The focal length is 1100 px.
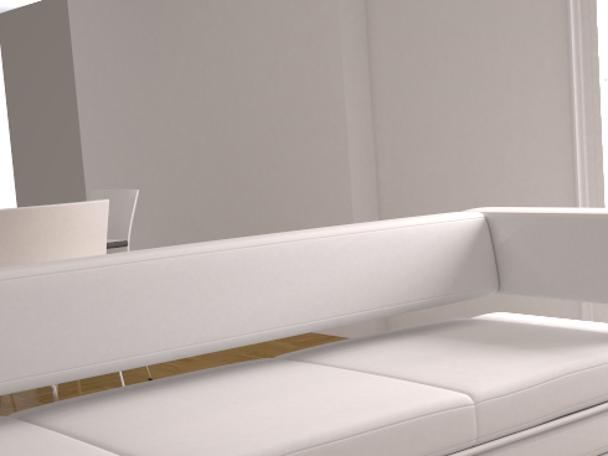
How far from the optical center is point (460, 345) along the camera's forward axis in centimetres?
296

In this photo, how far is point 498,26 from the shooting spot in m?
5.25

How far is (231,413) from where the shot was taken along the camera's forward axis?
2.39 metres

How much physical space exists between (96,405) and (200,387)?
25 centimetres

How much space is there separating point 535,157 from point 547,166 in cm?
9

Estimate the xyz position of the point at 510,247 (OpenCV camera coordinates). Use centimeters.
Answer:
(63, 6, 332)

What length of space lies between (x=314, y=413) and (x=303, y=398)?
141 millimetres

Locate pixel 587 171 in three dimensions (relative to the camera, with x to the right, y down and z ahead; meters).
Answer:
(1.28, -0.26, 4.89)

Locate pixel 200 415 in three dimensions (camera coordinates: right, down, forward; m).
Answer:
(-0.22, 0.41, 2.39)

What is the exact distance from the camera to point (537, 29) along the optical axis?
16.6ft

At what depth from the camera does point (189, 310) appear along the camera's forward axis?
2.73m

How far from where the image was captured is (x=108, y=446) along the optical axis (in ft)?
7.34

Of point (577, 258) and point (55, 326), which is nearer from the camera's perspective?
point (55, 326)

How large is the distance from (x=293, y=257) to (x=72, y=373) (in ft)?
2.22

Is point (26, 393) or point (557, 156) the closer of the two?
point (557, 156)

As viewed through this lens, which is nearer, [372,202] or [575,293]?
[575,293]

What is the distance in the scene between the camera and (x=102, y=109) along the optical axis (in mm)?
8227

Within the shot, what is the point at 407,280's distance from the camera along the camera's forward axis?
314 cm

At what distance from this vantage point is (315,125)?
619 cm

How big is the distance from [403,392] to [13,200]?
8.75m

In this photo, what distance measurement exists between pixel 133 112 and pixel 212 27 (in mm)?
1194

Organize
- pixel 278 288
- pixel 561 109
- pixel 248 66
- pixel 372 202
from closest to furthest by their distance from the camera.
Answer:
pixel 278 288 < pixel 561 109 < pixel 372 202 < pixel 248 66

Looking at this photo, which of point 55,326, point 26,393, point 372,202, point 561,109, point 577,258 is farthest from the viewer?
point 372,202
